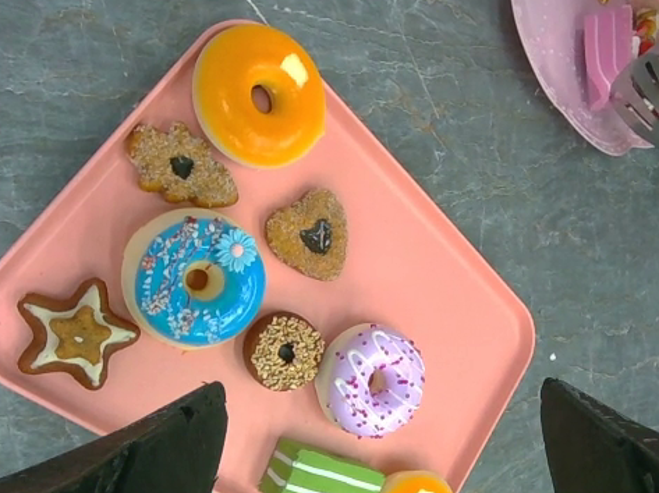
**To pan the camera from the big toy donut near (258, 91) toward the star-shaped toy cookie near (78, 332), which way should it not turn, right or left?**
right

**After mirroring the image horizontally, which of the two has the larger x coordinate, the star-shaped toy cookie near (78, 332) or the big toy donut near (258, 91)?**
the star-shaped toy cookie

